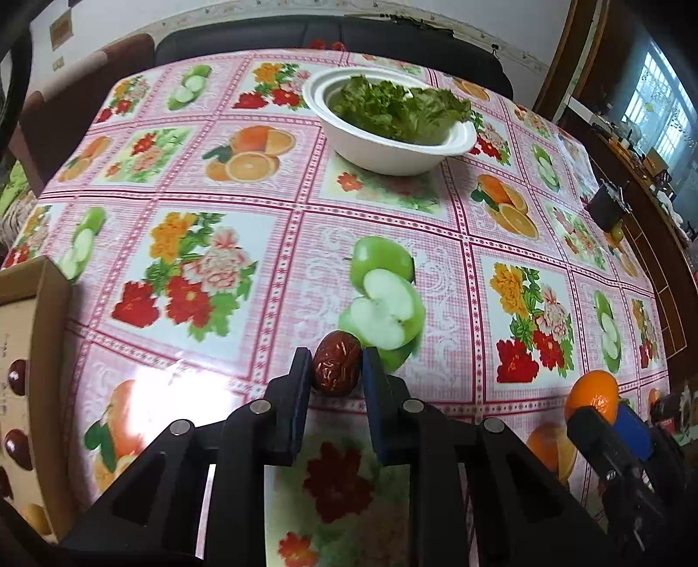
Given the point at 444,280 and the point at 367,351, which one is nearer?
the point at 367,351

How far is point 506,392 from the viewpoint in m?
0.130

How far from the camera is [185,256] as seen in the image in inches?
6.00

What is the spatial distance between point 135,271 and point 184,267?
40 millimetres

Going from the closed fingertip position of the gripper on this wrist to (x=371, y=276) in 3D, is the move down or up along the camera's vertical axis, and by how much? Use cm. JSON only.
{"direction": "up", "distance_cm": 4.0}

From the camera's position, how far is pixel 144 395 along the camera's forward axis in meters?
0.109

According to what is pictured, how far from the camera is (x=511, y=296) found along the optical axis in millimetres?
163

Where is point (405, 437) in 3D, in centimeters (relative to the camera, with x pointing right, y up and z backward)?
(2.0, -4.4, -6.7)

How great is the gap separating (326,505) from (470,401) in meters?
0.094

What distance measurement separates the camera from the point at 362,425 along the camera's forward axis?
0.118 metres

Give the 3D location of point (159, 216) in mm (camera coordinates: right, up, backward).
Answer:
(-133, 53, -166)

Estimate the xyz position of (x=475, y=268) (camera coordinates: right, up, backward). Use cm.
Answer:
(9.8, 1.3, -17.0)

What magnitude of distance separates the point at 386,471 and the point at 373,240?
0.136 meters

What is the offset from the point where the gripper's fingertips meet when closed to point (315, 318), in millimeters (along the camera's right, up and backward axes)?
(-10, 18, -12)

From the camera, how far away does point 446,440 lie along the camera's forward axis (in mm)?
60

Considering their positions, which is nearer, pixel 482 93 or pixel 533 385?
pixel 533 385

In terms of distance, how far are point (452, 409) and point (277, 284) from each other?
120 millimetres

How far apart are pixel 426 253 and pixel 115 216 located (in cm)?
24.6

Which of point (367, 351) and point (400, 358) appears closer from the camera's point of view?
point (367, 351)

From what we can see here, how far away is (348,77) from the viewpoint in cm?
19.5

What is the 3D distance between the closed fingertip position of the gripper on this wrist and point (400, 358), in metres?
0.035

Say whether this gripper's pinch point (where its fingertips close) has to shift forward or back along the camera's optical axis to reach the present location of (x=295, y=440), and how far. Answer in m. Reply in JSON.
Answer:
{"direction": "back", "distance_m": 0.062}

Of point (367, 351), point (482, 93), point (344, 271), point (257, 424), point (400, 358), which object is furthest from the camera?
point (482, 93)

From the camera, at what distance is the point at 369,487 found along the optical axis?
0.102m

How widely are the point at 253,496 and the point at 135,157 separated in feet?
0.994

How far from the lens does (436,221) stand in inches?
7.31

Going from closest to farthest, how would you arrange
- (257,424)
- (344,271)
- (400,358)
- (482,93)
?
(257,424) < (400,358) < (344,271) < (482,93)
